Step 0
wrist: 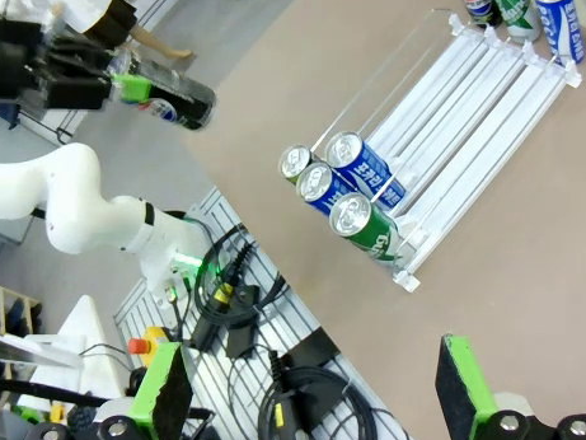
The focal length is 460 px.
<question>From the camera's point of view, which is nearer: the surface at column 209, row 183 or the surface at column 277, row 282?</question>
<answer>The surface at column 277, row 282 is closest.</answer>
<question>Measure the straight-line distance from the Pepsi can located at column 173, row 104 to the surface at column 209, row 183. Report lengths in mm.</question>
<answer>Best guess: 2027 millimetres.</answer>
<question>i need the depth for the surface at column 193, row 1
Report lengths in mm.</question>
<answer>Close to 3738 millimetres.</answer>
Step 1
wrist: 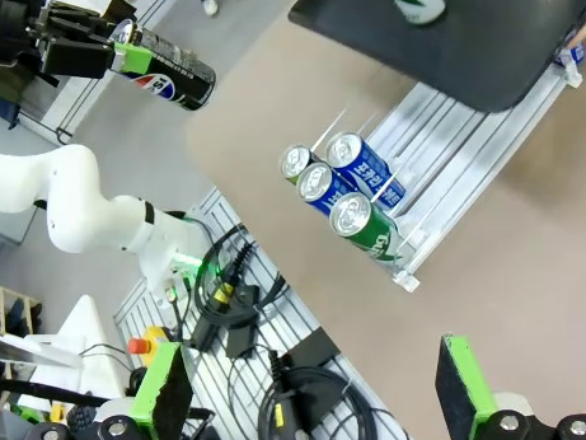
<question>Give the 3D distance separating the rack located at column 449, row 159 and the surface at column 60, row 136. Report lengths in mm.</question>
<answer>It comes to 4587 millimetres.</answer>
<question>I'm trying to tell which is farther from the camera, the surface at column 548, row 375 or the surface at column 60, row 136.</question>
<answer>The surface at column 60, row 136 is the farther one.</answer>
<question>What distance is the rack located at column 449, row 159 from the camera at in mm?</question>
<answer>Close to 611 millimetres.</answer>
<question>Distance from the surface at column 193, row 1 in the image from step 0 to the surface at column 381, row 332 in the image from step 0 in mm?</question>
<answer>About 3902 millimetres, straight-line.</answer>
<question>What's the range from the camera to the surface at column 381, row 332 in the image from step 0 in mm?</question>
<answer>585 millimetres from the camera.</answer>
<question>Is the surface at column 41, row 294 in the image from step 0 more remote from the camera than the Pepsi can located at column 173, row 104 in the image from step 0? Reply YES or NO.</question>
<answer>YES.</answer>
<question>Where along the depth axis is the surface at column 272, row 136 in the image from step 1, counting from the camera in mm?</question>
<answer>Roughly 872 millimetres from the viewpoint.</answer>
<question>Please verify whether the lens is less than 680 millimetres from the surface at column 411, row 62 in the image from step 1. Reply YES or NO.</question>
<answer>YES.</answer>
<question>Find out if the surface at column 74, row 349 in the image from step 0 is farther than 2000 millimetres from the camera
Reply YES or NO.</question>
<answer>NO.</answer>
